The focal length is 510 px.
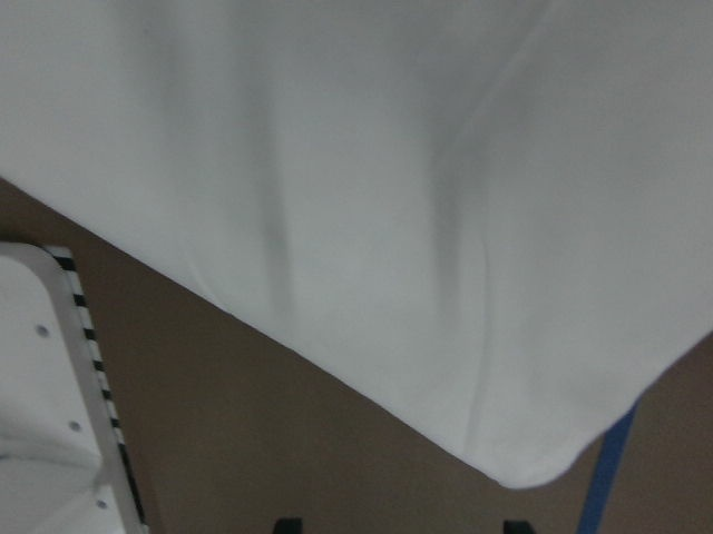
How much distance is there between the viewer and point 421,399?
23.9 cm

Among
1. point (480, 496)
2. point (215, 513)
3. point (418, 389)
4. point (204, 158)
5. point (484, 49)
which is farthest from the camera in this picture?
point (215, 513)

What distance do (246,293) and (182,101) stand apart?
0.273 feet

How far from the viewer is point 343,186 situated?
0.657 ft

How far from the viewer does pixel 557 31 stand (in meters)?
0.17

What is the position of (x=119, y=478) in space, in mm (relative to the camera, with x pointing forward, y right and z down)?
(297, -138, 124)

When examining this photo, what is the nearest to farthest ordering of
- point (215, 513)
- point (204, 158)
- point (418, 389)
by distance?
point (204, 158)
point (418, 389)
point (215, 513)

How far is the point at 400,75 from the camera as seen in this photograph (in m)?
0.18

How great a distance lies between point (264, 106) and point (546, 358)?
0.509ft

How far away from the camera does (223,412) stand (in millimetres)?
267

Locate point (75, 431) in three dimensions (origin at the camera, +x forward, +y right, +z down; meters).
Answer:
(0.280, -0.154, 0.091)

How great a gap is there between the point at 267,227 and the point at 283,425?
0.363 ft

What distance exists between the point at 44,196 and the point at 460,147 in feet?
0.58

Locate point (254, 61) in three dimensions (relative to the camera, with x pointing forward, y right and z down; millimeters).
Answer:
(186, -37, -73)

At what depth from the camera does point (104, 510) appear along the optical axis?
301 millimetres

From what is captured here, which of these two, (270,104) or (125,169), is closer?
(270,104)

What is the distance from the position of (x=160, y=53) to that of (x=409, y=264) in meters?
0.12

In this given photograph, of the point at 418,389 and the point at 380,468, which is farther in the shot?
the point at 380,468

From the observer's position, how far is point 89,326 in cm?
25.6

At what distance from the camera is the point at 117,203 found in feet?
0.72

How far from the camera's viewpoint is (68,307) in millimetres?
250

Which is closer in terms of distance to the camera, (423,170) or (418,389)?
(423,170)

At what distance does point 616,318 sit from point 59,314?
0.25 metres
